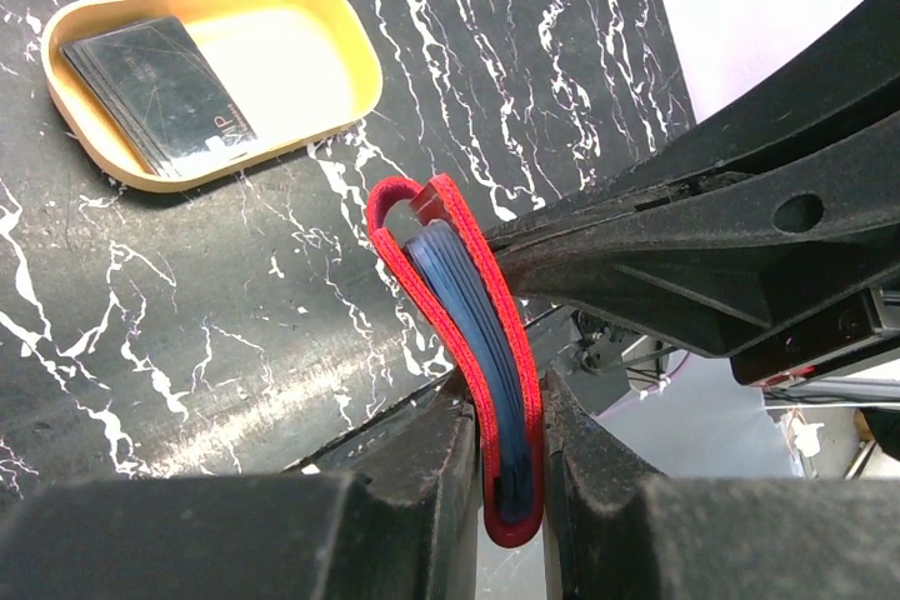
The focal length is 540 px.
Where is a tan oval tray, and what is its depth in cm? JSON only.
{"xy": [289, 53], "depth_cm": 38.6}
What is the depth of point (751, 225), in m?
0.112
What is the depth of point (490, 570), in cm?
47.4
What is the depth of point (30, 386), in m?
0.293
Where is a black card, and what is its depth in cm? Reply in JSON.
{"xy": [141, 65], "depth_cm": 30.9}
